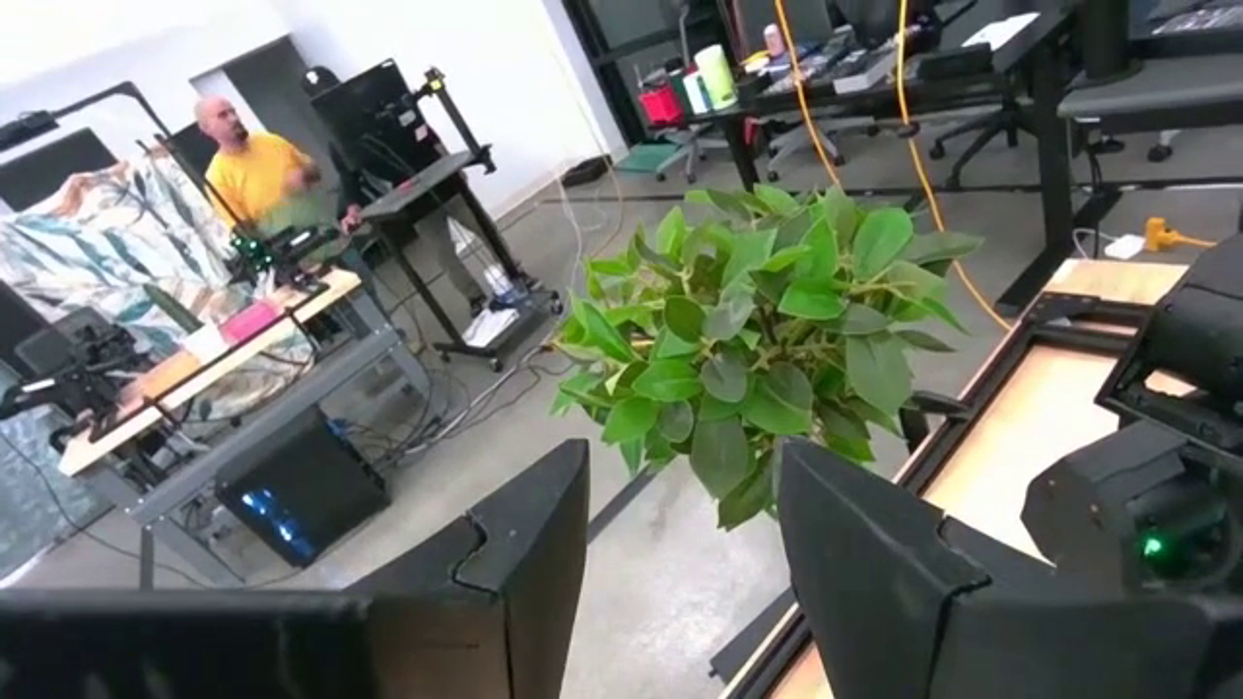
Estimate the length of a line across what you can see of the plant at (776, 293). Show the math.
Physical size ≈ 15.5 cm
Edge pixels: (682, 452), (838, 191)
Size in pixels = √((838 − 682)² + (452 − 191)²) = 304 px
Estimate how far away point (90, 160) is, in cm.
363.6
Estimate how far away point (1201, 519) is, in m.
0.302
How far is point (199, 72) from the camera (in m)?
4.200
